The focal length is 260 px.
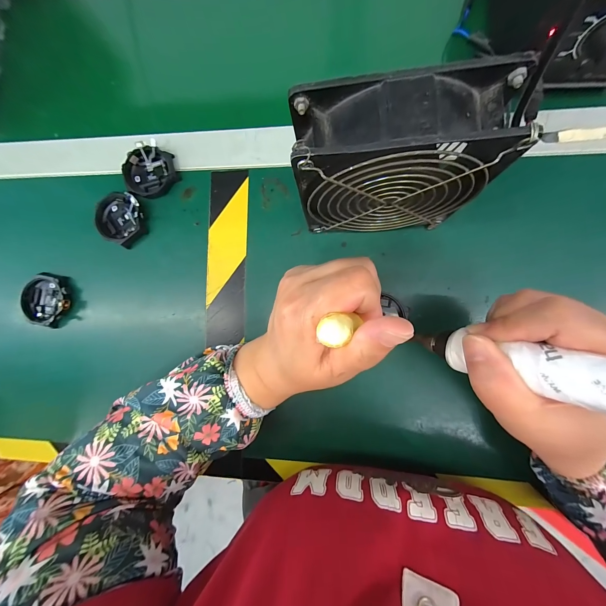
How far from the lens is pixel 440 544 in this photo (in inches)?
6.11

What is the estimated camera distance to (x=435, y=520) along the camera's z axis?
0.165 m

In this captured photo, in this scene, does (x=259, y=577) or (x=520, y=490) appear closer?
(x=259, y=577)

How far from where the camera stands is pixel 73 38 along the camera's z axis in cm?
40.9

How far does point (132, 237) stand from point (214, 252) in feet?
0.281

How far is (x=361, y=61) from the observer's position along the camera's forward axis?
3.319 feet

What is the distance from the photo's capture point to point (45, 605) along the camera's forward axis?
127 millimetres

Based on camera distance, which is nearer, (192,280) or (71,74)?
(192,280)

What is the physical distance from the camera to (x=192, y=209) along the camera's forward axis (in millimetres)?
264

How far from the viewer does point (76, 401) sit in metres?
0.488

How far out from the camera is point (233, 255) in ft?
0.834

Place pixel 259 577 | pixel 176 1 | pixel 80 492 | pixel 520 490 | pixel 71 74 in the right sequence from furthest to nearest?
pixel 176 1 → pixel 71 74 → pixel 520 490 → pixel 80 492 → pixel 259 577

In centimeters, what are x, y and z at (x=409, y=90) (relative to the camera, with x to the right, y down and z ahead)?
(5.2, -10.3, 12.5)

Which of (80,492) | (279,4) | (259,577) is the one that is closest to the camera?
(259,577)

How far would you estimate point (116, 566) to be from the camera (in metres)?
0.146

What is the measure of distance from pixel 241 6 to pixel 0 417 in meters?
1.071

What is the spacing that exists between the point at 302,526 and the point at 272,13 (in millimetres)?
1138

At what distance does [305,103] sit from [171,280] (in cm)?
20.4

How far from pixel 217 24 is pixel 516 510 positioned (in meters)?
1.121

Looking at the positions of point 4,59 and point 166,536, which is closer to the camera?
point 166,536

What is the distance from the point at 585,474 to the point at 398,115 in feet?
0.762

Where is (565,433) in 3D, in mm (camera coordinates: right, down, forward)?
(131, 65, 129)

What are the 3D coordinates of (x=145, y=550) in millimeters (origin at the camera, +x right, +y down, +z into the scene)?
(-98, 153, 160)
